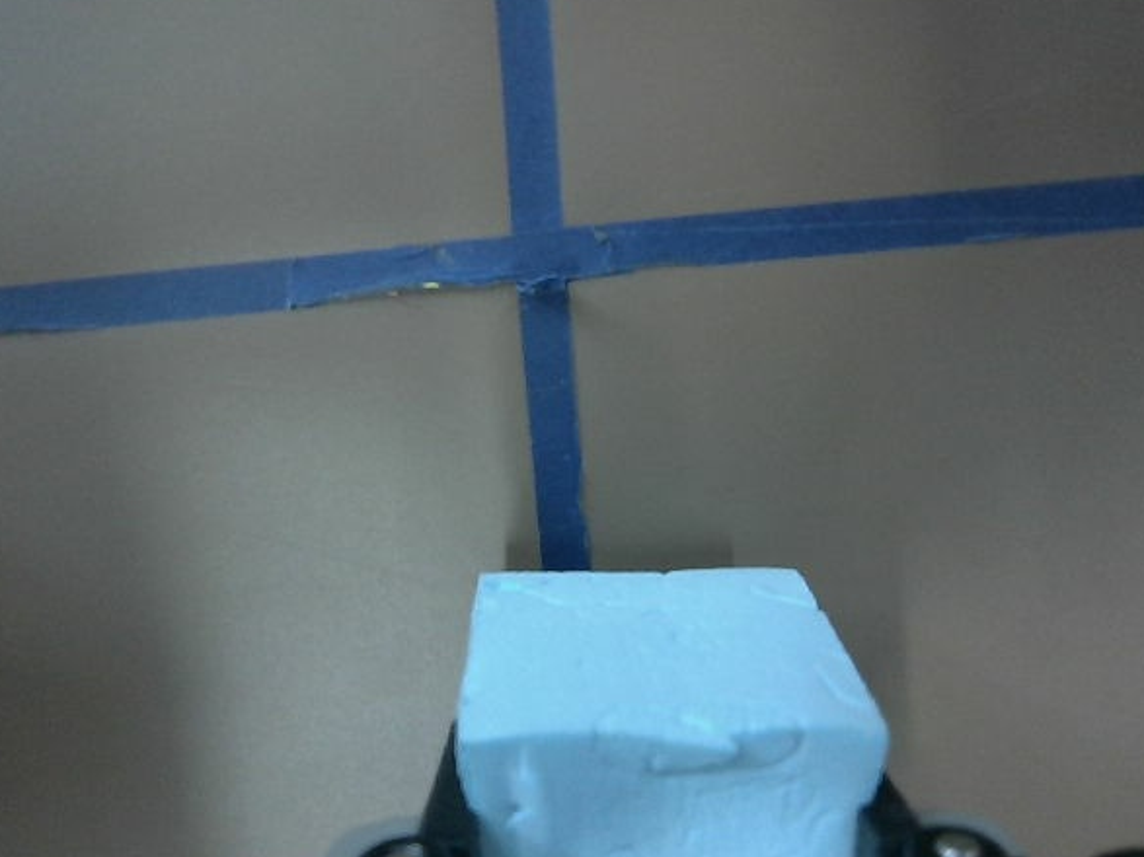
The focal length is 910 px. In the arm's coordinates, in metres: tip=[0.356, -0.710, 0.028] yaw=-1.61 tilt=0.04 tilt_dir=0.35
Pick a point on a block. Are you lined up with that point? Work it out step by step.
Block: pixel (671, 735)
Going straight down, the gripper lands at: (649, 764)
Error right in the picture ≈ 0.001 m
Error up in the picture ≈ 0.020 m
Picture right, in the arm's axes = (cos(yaw), sin(yaw)) = (cos(-1.61), sin(-1.61)) = (-0.039, -0.999)
Picture up, in the arm's axes = (-sin(yaw), cos(yaw)) = (0.999, -0.039)
Move = error right × picture right + error up × picture up = 0.001 × (-0.039, -0.999) + 0.020 × (0.999, -0.039) = (0.020, -0.002) m
New position = tip + move = (0.356, -0.710) + (0.020, -0.002) = (0.376, -0.712) m
Length of the move = √(0.020² + (-0.002)²) = 0.02010 m
Lined up (within 0.02 m)? 0.02010 ≥ 0.02, so no
